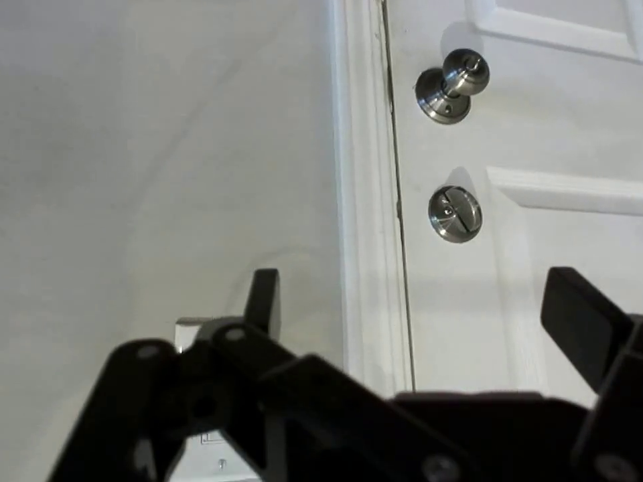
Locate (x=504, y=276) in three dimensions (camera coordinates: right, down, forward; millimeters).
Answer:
(197, 38, 529)

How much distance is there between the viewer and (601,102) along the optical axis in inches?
25.27

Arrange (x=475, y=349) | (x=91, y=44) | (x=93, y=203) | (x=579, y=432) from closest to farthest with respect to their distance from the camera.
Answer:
(x=579, y=432), (x=93, y=203), (x=91, y=44), (x=475, y=349)

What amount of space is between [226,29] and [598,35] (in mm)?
508

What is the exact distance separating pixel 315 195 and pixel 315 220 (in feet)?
0.084

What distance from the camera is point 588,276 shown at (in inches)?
22.34

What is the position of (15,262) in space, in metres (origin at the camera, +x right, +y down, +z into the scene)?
(-0.242, 0.017, 0.389)

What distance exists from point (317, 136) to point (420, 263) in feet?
0.541

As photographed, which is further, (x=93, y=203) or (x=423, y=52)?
(x=423, y=52)

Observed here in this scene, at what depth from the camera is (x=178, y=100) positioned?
1.509 feet

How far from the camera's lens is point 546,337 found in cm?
52.8

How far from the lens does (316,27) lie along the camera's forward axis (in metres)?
0.528

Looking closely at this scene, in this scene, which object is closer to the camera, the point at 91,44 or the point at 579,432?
the point at 579,432

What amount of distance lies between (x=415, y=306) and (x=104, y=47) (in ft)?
1.248

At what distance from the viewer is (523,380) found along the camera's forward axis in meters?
0.504

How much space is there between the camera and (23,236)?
15.56 inches

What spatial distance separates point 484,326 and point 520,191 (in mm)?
169

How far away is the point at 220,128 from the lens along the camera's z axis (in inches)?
18.34

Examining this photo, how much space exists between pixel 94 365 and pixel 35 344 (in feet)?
0.150

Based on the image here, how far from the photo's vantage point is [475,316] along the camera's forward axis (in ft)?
1.657

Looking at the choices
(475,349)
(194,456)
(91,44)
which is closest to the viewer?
(194,456)

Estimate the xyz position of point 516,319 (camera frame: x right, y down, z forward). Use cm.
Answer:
(20.7, 8.4, 52.1)

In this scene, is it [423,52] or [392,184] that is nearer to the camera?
[392,184]
